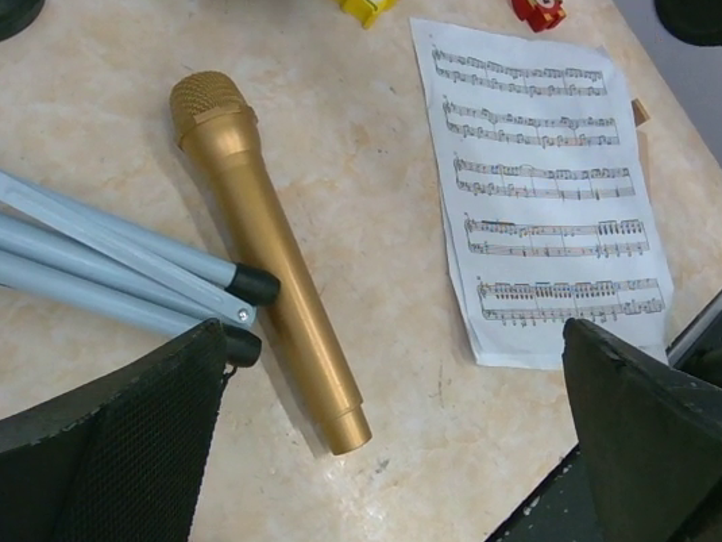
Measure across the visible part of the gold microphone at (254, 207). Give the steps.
Physical span ≈ 22.9 cm
Edges: (191, 76), (367, 440)
Span in the image = sqrt((367 - 191)^2 + (440 - 76)^2) = 404 px
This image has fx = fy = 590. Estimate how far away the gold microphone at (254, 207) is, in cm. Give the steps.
Distance = focal length * physical span / span in the image = 590 * 22.9 / 404 = 33.4 cm
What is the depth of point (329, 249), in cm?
38.6
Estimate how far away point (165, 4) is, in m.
0.390
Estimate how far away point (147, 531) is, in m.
0.101
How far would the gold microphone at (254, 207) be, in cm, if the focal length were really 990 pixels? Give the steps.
Distance = focal length * physical span / span in the image = 990 * 22.9 / 404 = 56.1 cm
